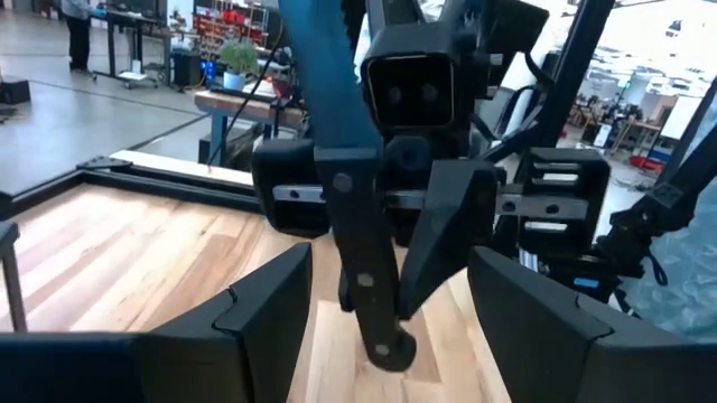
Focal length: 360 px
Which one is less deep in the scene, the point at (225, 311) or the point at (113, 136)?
That's the point at (225, 311).

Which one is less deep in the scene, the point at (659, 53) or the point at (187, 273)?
That's the point at (187, 273).

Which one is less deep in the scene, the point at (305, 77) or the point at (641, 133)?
That's the point at (305, 77).

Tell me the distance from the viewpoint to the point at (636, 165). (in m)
About 4.63 metres.

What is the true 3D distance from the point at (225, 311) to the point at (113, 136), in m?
That's roughly 4.09 metres.

